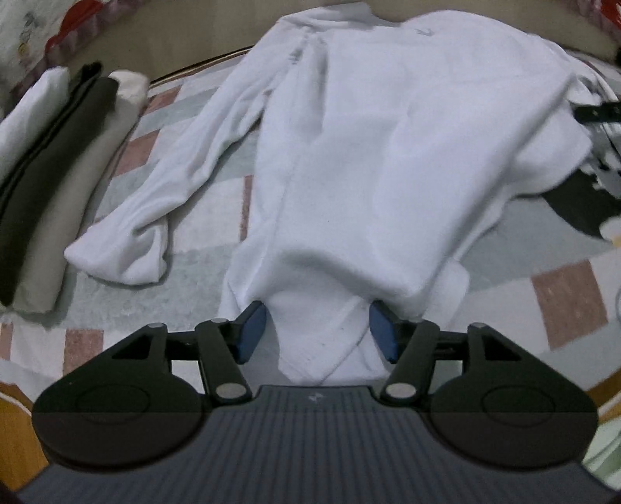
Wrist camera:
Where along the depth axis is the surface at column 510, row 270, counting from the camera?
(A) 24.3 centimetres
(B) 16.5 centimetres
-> (B) 16.5 centimetres
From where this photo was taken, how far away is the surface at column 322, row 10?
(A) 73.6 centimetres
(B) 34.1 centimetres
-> (B) 34.1 centimetres
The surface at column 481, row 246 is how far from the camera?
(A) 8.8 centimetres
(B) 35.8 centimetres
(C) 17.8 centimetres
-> (C) 17.8 centimetres
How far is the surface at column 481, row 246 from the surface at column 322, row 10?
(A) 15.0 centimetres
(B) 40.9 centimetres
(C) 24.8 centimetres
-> (B) 40.9 centimetres
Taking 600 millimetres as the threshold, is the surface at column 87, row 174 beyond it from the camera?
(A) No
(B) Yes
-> (A) No
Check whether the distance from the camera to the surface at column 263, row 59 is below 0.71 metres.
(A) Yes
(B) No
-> (A) Yes
